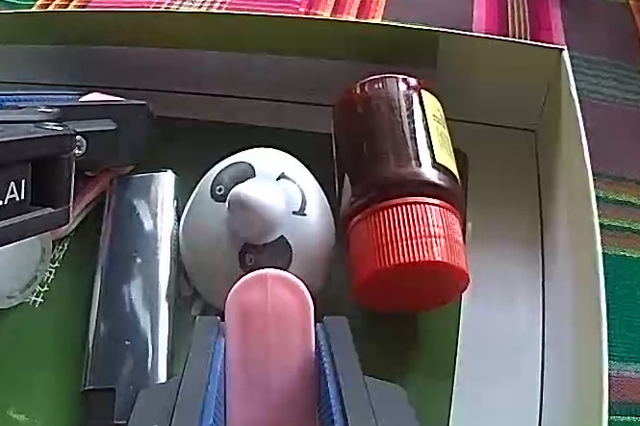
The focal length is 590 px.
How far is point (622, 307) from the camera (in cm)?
13.9
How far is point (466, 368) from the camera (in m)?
0.13
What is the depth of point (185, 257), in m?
0.15
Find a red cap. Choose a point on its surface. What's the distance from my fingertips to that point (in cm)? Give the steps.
Where the fingertips would meet: pixel (269, 350), depth ≈ 12.9 cm
Red cap: pixel (404, 242), depth ≈ 12.4 cm
Ahead = object depth − fingertip depth = 12.4 − 12.9 = -0.5 cm
Right of the fingertips ≈ 2.9 cm
Down from the fingertips ≈ -2.5 cm
Distance = √(ahead² + right² + down²) = √((-0.5)² + 2.9² + (-2.5)²) = 3.9 cm
